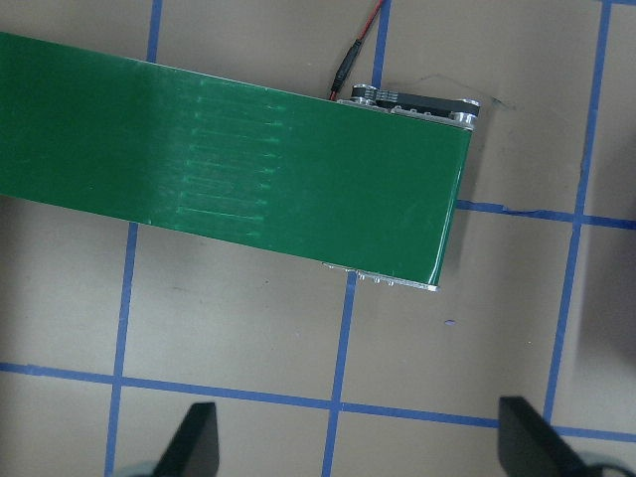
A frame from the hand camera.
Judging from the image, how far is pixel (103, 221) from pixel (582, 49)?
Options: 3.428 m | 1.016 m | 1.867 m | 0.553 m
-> 0.553 m
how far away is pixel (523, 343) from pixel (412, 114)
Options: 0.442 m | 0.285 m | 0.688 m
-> 0.285 m
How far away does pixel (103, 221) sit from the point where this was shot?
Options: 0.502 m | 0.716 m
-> 0.502 m
